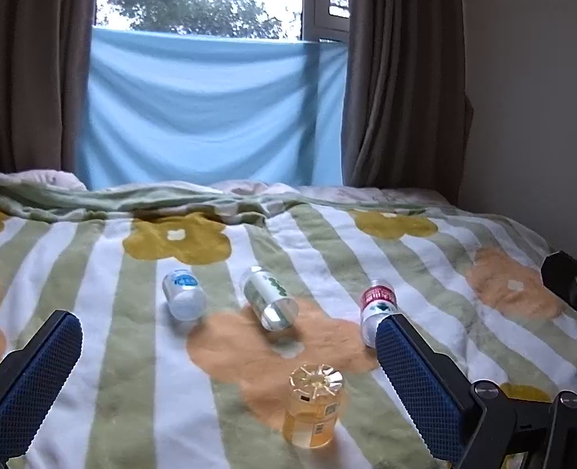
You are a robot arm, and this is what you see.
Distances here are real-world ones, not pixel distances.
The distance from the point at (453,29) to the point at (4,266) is 165.9 centimeters.
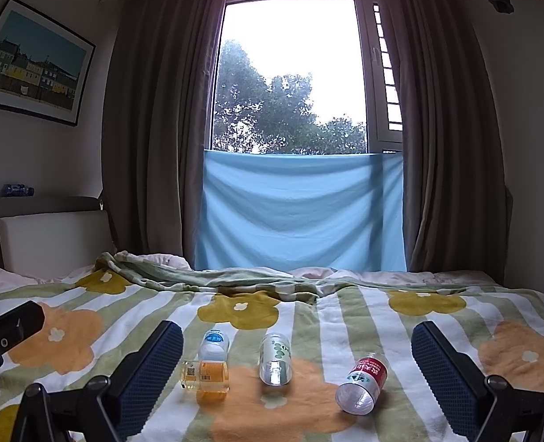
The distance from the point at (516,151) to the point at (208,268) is 154.3 centimeters.
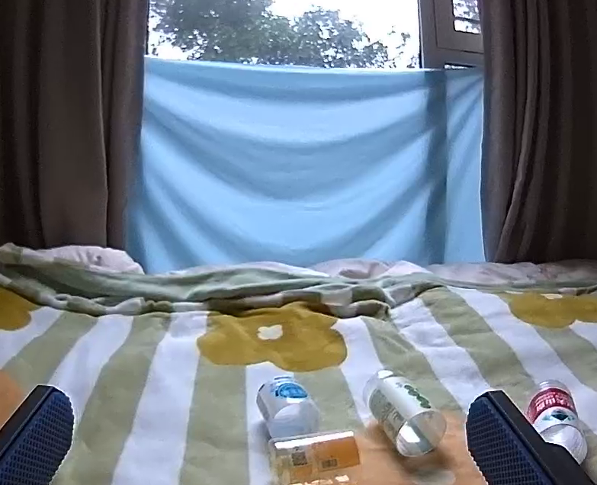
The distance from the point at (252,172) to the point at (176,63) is 34.9 centimeters.
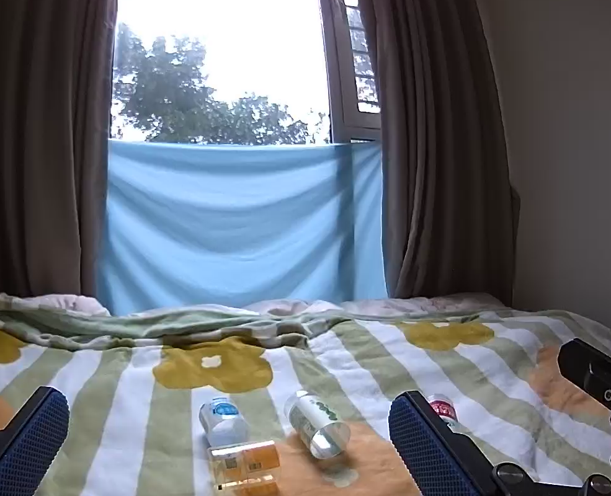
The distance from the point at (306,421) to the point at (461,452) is 47.0 centimeters.
